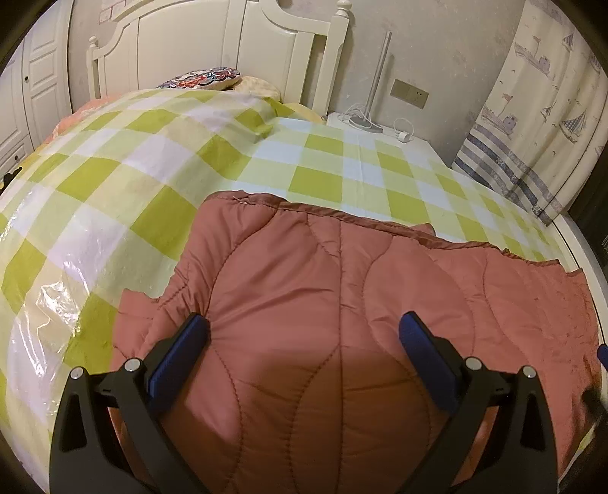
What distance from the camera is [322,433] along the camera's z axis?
88 mm

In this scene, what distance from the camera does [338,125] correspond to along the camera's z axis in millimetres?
832

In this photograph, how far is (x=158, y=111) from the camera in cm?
22.3

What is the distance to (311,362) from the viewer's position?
11.0 centimetres

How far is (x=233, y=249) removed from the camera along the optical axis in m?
0.146

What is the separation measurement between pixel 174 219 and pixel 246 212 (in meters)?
0.070

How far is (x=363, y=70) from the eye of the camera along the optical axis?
0.779 m

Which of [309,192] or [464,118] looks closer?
[309,192]

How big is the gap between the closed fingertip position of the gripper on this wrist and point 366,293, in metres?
0.043

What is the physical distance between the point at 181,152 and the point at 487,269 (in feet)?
1.020

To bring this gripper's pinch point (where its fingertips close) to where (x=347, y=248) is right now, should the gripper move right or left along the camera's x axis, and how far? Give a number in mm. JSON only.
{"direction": "right", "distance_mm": 32}

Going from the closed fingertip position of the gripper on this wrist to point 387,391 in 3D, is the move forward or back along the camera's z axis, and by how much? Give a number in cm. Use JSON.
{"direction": "back", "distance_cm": 2.8}

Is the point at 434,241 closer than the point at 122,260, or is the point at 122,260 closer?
the point at 122,260

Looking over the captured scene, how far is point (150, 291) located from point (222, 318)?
69 mm

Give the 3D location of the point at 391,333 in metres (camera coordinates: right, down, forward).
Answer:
(0.053, 0.049, 0.126)

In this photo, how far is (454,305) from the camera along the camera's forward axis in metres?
0.135

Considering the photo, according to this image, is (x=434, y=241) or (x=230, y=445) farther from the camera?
(x=434, y=241)

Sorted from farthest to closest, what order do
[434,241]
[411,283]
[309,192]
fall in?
1. [309,192]
2. [434,241]
3. [411,283]

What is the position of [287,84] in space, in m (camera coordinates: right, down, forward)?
(-0.070, -0.736, 0.850)

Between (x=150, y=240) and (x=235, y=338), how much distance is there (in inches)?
4.20

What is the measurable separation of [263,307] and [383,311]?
0.237 ft

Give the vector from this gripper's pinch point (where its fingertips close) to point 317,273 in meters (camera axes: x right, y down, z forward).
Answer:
(0.009, -0.021, 0.014)

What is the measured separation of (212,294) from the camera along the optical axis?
0.407 feet

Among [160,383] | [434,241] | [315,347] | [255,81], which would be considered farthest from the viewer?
[255,81]

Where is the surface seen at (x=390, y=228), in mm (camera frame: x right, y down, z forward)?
(73, -19, 186)

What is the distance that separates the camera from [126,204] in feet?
0.487

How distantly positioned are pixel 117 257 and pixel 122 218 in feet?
0.111
